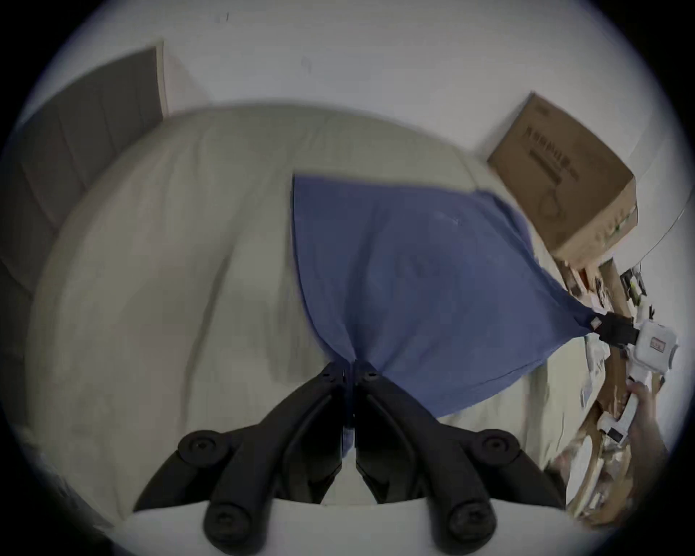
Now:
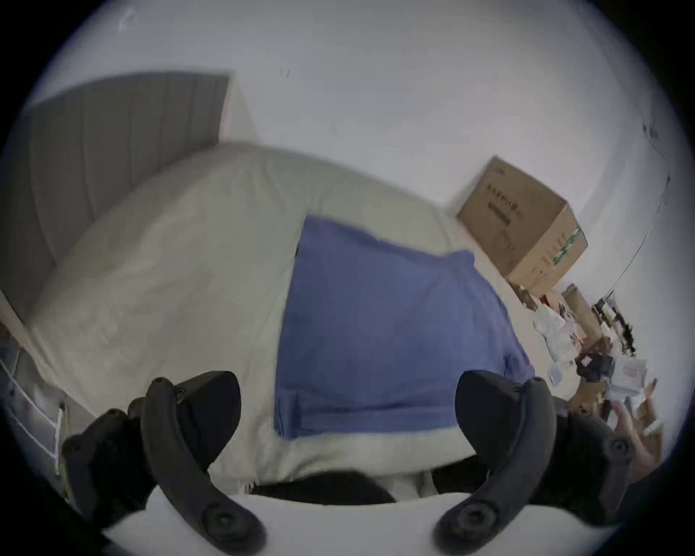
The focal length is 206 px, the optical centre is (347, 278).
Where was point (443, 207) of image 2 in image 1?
[468, 150]
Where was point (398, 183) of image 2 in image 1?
[409, 118]
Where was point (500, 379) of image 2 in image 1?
on the gripper
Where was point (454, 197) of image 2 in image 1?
[484, 137]
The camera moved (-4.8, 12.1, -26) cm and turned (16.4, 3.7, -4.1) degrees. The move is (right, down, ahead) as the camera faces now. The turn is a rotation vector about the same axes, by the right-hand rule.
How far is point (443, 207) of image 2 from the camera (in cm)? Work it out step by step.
Same point in image 1: (468, 150)
Lens distortion: too large to triangulate
Depth by eye ≈ 119.2 cm
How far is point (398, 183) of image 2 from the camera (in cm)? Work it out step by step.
Same point in image 1: (409, 118)
Lens distortion: too large to triangulate
Depth by eye ≈ 108.3 cm
